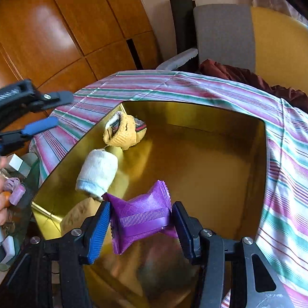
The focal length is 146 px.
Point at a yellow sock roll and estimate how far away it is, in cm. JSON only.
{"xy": [124, 136], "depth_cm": 21.7}
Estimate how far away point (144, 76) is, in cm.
47.5
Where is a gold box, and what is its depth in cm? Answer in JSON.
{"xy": [263, 166], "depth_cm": 11.7}
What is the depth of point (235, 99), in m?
0.25
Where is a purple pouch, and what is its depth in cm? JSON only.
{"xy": [142, 213], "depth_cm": 10.3}
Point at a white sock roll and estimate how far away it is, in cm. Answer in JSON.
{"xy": [98, 173], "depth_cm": 18.8}
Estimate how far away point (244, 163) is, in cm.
17.0
